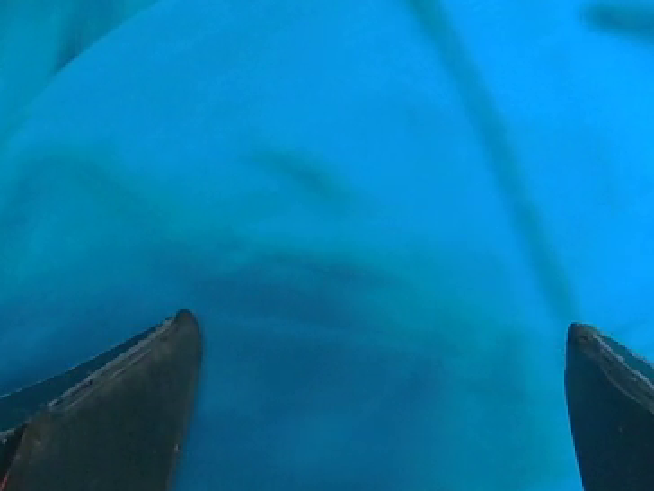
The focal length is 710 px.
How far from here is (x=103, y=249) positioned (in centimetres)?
15.9

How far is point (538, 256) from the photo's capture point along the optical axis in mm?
196

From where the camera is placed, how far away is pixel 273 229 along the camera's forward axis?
17.1 cm

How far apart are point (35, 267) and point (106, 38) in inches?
2.08

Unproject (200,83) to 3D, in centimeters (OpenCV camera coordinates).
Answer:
(-2.9, -3.8, 16.9)

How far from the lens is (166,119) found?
165 mm

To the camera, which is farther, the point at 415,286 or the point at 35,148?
the point at 415,286

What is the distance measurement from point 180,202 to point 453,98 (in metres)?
0.08

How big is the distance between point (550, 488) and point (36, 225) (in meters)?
0.15

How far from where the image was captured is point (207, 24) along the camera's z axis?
171 millimetres

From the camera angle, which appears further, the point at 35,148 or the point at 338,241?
the point at 338,241

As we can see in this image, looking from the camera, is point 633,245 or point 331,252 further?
point 633,245

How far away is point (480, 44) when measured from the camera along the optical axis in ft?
0.63

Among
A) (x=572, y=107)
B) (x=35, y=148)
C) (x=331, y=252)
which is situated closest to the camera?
(x=35, y=148)

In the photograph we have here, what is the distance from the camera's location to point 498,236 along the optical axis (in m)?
0.19

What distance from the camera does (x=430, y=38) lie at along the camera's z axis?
0.619ft

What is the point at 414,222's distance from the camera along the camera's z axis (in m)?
0.18

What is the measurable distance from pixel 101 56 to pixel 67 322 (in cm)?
5.9

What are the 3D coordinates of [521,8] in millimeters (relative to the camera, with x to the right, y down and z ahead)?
(56, -68, 198)

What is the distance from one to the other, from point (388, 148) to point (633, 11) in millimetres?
98

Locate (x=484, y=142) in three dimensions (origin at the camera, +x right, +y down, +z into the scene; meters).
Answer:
(0.044, -0.028, 0.193)

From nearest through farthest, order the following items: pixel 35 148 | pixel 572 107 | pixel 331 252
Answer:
1. pixel 35 148
2. pixel 331 252
3. pixel 572 107
